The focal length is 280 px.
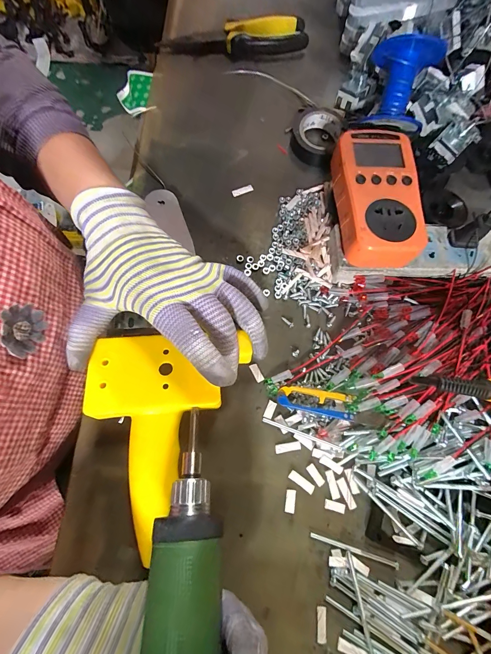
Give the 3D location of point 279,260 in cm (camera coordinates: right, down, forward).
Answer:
(3.5, -6.9, 29.5)

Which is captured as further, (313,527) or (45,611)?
(313,527)

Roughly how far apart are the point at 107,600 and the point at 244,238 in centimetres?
29.7

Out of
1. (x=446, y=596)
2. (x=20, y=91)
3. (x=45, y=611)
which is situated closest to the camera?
(x=45, y=611)

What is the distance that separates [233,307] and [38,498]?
30.8 centimetres

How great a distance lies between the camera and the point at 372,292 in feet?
0.888

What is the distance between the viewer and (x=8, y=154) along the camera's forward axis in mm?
252

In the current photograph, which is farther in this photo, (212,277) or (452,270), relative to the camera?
(452,270)

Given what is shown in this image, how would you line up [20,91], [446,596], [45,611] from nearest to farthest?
[45,611] → [446,596] → [20,91]

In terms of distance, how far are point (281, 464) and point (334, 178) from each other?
272 millimetres

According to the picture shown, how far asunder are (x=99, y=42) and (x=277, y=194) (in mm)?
1683

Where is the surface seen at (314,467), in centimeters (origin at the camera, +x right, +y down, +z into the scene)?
(5.9, 12.1, 24.4)

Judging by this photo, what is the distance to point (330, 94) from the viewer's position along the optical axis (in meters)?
0.364

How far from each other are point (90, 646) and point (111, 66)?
6.239 feet

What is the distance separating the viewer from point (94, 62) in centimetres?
134.3

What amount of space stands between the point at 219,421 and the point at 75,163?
0.825 feet

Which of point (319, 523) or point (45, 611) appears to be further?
point (319, 523)

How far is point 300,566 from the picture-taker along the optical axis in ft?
0.736

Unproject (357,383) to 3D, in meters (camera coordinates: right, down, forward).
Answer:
(0.097, 0.049, 0.247)

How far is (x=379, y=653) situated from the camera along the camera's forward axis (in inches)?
8.25

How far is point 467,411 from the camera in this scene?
0.241 metres

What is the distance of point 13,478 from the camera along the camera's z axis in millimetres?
203

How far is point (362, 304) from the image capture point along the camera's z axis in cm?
27.7
